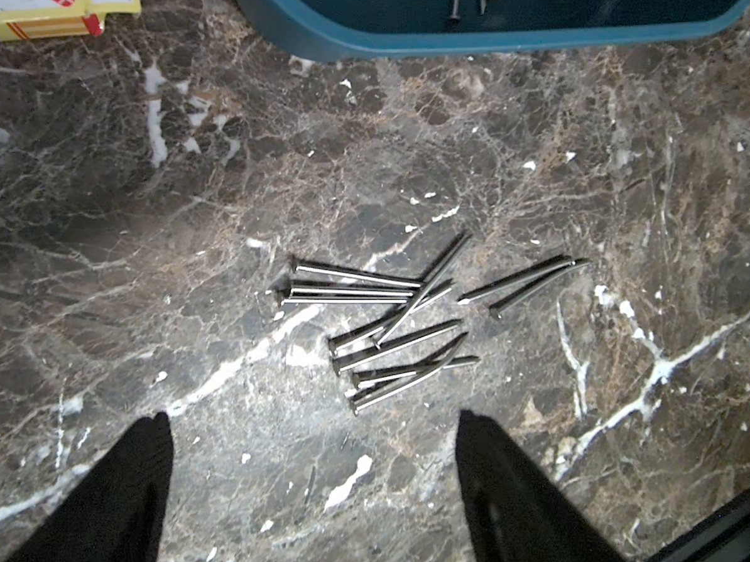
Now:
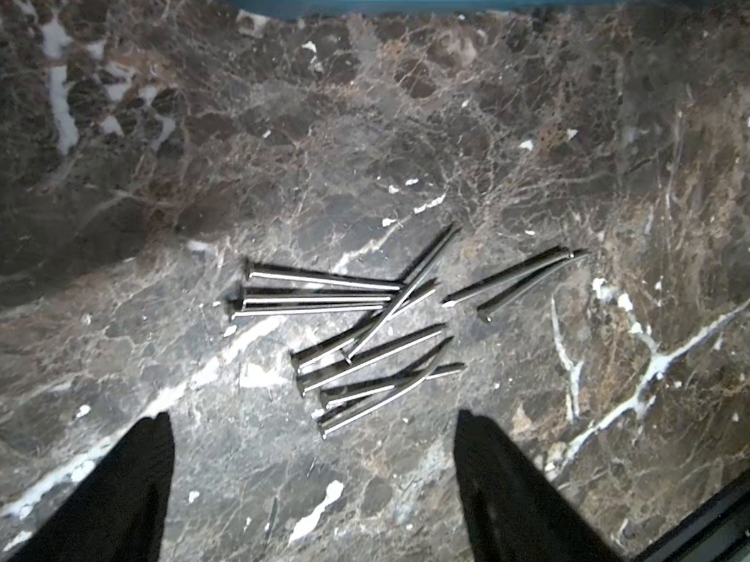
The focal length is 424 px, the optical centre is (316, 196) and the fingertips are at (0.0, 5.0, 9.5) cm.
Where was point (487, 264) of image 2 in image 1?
[497, 268]
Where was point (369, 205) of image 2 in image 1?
[394, 213]
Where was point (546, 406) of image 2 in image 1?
[555, 402]
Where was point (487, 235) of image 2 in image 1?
[497, 243]
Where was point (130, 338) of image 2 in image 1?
[200, 317]
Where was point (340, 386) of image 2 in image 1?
[369, 370]
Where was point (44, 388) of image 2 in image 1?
[133, 355]
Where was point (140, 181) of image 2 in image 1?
[212, 189]
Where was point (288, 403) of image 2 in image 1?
[325, 382]
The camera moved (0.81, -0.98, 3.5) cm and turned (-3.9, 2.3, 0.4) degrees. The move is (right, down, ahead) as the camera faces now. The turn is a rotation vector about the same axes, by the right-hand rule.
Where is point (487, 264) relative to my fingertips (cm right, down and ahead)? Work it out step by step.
In image 1: (497, 268)
Lens distortion: small
Without the rotation = (497, 268) rotated by (3.9, -2.3, -0.4) degrees = (476, 237)
Parallax in y = 237 − 264 = -27 px
Pixels from centre = 237 − 196 = 41 px
Depth = (focal length × move down − pixels from centre × move ahead) ÷ parallax = (424 × (-0.98) − 41 × 3.5) ÷ (-27) = (-415.52 − 143.5) ÷ (-27) = -559.02 ÷ (-27) = 20.7 cm
Right of the camera ≈ 8.4 cm
Down from the camera ≈ 3.1 cm
From the fingertips = (right, down, depth) − fingertips = (8.4, 3.1, 20.7) − (0.0, 5.0, 9.5) = (8.4, -1.9, 11.2) cm
Would closing now pinch that exact spot? no
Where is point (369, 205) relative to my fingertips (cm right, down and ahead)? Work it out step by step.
In image 1: (394, 213)
Lens distortion: small
Without the rotation = (394, 213) rotated by (3.9, -2.3, -0.4) degrees = (377, 184)
Parallax in y = 184 − 205 = -21 px
Pixels from centre = 184 − 196 = -12 px
Depth = (focal length × move down − pixels from centre × move ahead) ÷ parallax = (424 × (-0.98) − (-12) × 3.5) ÷ (-21) = (-415.52 − (-42)) ÷ (-21) = -373.52 ÷ (-21) = 17.8 cm
Right of the camera = (x − centre x) × depth ÷ focal length = (369 − 316) × 17.8 ÷ 424 = 2.2 cm
Down from the camera = (y − centre y) × depth ÷ focal length = (205 − 196) × 17.8 ÷ 424 = 0.4 cm
From the fingertips = (right, down, depth) − fingertips = (2.2, 0.4, 17.8) − (0.0, 5.0, 9.5) = (2.2, -4.6, 8.3) cm
Would closing now pinch that exact spot? no
